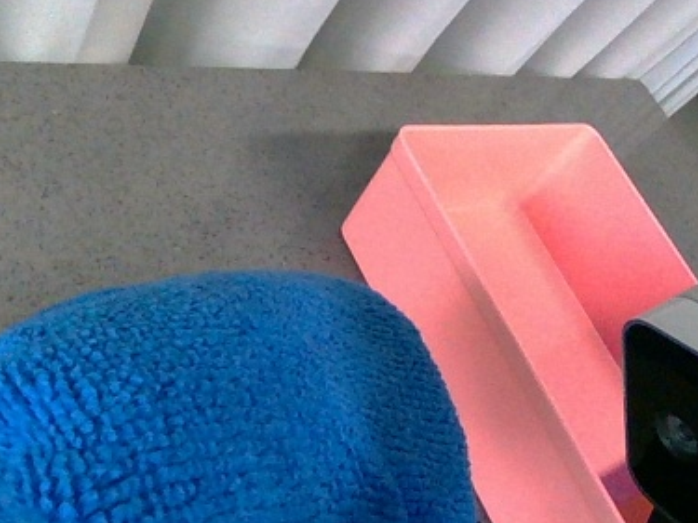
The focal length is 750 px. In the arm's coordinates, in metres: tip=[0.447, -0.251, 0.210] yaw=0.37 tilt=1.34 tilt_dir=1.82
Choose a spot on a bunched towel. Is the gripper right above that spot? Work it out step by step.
Bunched towel: at (181, 479)
Where the gripper would land: (427, 466)
Gap right in the picture ~ -0.033 m
Gap up in the picture ~ -0.012 m
Picture right, in the arm's axes = (cos(yaw), sin(yaw)) = (cos(0.37), sin(0.37)) = (0.932, 0.362)
Picture up, in the arm's axes = (-sin(yaw), cos(yaw)) = (-0.362, 0.932)
Move = gap right * picture right + gap up * picture up = -0.033 * (0.932, 0.362) + (-0.012) * (-0.362, 0.932) = (-0.026, -0.023) m
Goal = tip + move = (0.447, -0.251) + (-0.026, -0.023) = (0.421, -0.274) m
Distance to move = sqrt((-0.026)**2 + (-0.023)**2) = 0.035 m
Lined up (within 0.02 m)? 0.035 >= 0.02, so no
